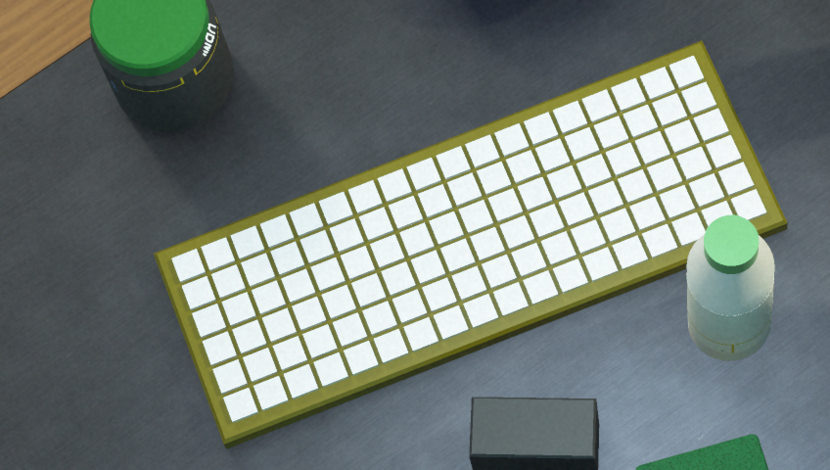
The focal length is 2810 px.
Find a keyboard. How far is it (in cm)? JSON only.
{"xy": [463, 243], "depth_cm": 167.6}
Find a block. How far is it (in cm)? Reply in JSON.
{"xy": [533, 434], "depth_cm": 159.4}
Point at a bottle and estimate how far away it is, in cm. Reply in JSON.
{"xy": [730, 290], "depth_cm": 155.6}
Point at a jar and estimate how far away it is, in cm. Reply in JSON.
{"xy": [162, 60], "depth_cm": 165.3}
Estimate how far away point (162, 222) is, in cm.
171.8
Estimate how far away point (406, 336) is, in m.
1.662
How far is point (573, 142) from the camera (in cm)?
169.3
